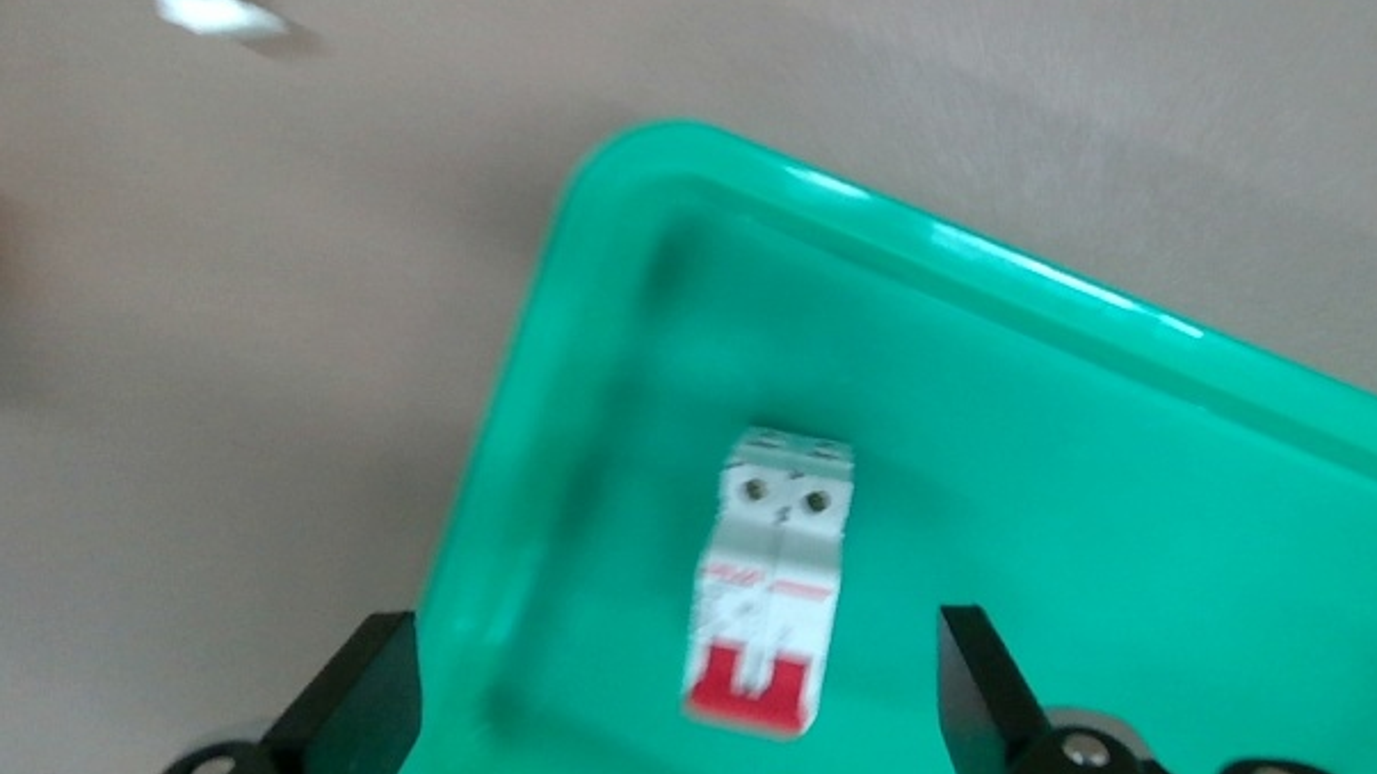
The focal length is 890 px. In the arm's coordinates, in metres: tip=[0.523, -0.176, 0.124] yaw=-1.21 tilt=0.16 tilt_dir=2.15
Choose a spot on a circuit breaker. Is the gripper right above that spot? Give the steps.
Circuit breaker: pixel (768, 576)
Where the gripper would land: (740, 472)
Offset right in the picture ≈ 0.010 m
Offset up in the picture ≈ -0.020 m
Picture right, in the arm's axes = (cos(yaw), sin(yaw)) = (cos(-1.21), sin(-1.21)) = (0.353, -0.936)
Picture up, in the arm's axes = (-sin(yaw), cos(yaw)) = (0.936, 0.353)
Move = offset right × picture right + offset up × picture up = 0.010 × (0.353, -0.936) + (-0.020) × (0.936, 0.353) = (-0.015, -0.016) m
Goal = tip + move = (0.523, -0.176) + (-0.015, -0.016) = (0.508, -0.192) m
Length of the move = √((-0.015)² + (-0.016)²) = 0.022 m
Lined up (within 0.02 m)? 0.022 ≥ 0.02, so no
